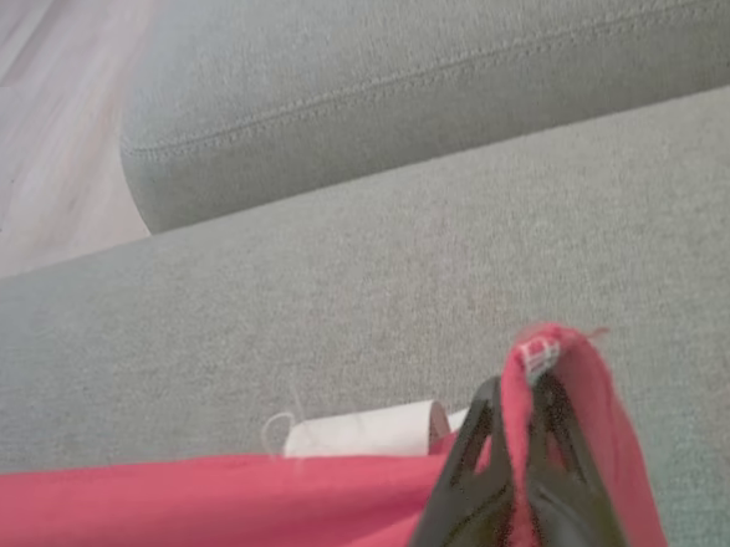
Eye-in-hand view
How far is the spot at (78, 215) from me, looking through this camera?
1209 mm

How much is the distance from the spot at (78, 215) to the spot at (713, 514)?
1226 mm

What distance is there between the spot at (13, 308) and the spot at (151, 213)?
170 mm

Estimate how far from the lens the spot at (178, 285) is.
295 mm

Tell me how far into the scene the spot at (503, 310) sits, measured from the camera.
201 mm

camera to the spot at (151, 213) distance pls
505 mm

Which object, the spot at (13, 308) or the spot at (713, 514), has more distance to the camera?
the spot at (13, 308)

